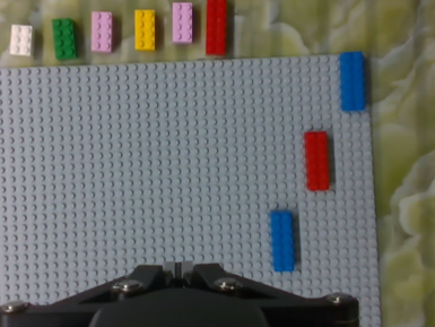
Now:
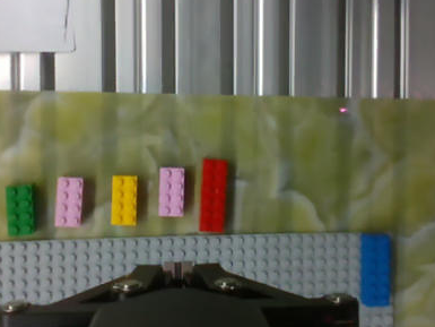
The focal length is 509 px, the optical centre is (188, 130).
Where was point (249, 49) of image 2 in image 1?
out of view
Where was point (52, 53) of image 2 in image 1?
out of view
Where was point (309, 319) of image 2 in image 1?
on the gripper
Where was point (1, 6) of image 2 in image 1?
out of view
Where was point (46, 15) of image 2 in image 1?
out of view
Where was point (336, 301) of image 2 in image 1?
on the gripper
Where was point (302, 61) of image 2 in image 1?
out of view
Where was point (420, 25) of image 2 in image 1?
out of view
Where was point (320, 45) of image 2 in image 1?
out of view
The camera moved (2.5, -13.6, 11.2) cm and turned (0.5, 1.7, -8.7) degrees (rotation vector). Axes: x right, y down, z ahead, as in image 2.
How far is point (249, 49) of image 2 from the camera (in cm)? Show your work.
Match in image 1: out of view, so can't triangulate
Estimated depth ~ 32.0 cm
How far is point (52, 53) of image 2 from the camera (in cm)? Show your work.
Match in image 1: out of view, so can't triangulate
Estimated depth ~ 31.2 cm
